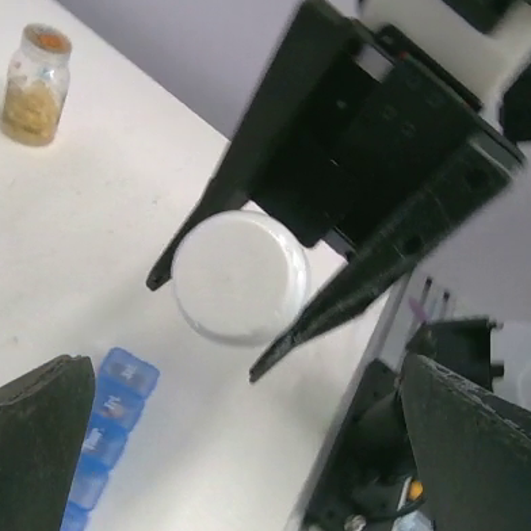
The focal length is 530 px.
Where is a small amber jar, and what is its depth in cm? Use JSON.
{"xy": [37, 80], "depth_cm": 44.9}
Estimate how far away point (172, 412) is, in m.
0.397
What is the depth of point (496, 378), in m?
0.349
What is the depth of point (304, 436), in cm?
44.2
